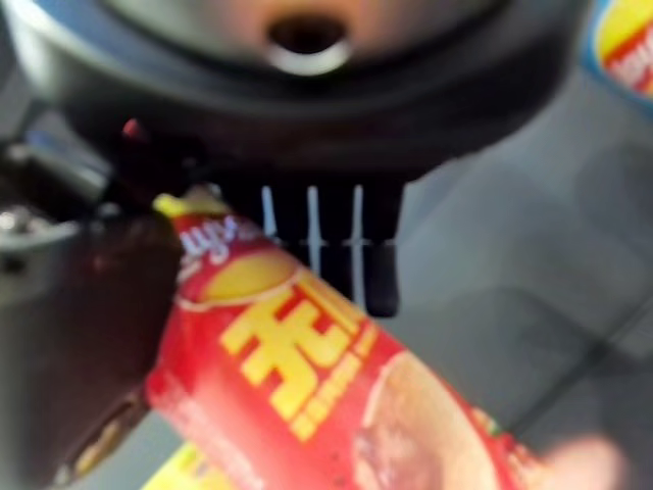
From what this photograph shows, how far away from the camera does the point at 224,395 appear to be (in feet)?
0.238

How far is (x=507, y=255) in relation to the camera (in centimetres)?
26.4

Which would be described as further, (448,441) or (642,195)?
(642,195)

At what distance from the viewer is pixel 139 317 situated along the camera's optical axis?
2.67 inches

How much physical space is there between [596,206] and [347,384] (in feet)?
0.926

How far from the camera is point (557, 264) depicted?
0.254 meters

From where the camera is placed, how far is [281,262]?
88mm

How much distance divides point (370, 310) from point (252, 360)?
0.179 feet

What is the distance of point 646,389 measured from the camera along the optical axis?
0.203 m

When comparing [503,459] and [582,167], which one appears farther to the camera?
[582,167]

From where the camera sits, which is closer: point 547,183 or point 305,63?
point 305,63

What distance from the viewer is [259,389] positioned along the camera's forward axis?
0.235ft

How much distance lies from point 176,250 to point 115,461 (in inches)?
17.40

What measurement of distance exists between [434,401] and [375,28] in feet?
0.269

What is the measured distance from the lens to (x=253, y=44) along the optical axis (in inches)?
1.66

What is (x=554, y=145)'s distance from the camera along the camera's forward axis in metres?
0.255

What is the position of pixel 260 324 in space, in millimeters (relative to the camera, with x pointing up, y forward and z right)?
(-17, 76, -16)

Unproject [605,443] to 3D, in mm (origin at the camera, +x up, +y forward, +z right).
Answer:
(-127, 206, 190)

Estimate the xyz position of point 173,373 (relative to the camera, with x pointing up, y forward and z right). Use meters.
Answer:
(-0.029, 0.075, -0.037)

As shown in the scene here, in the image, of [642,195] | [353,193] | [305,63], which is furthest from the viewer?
[642,195]

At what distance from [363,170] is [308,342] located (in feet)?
0.144

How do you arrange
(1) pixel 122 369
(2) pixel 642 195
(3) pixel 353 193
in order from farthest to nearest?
(2) pixel 642 195, (3) pixel 353 193, (1) pixel 122 369

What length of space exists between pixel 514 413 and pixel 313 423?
0.267 meters
